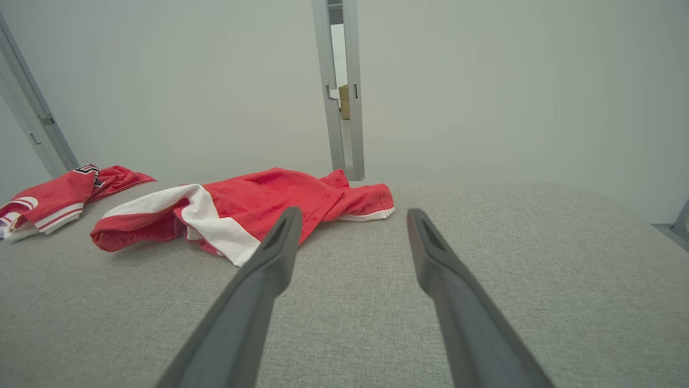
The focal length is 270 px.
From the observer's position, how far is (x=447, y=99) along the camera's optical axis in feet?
2.150

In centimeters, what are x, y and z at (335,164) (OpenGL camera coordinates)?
(-2.7, 8.5, -79.2)

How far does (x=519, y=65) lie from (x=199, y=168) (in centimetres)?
94.8

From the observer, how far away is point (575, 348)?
0.622 feet

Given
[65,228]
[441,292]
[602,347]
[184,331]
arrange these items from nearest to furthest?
[441,292] → [602,347] → [184,331] → [65,228]

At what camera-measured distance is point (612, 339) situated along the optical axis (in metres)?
0.192

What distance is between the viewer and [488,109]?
65.0 centimetres

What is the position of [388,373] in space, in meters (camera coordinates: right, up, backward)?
(0.032, -0.130, -0.189)

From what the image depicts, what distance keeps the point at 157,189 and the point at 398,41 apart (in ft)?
2.004

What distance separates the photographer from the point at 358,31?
61.8 centimetres

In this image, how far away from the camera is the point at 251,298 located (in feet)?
0.222

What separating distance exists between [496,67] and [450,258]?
2.262ft

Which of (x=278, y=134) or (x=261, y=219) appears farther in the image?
(x=278, y=134)

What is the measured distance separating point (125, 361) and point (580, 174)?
3.151 ft

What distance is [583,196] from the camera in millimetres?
391

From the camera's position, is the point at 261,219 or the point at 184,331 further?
the point at 261,219

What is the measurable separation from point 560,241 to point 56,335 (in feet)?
1.734

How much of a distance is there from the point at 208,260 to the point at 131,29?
78.6cm

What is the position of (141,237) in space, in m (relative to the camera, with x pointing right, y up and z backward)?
(-0.246, -0.054, -0.317)

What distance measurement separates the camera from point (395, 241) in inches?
12.21

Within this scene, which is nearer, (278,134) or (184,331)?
(184,331)

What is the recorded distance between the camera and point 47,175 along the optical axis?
2.692 feet

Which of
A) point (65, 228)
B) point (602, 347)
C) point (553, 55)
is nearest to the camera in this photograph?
point (602, 347)
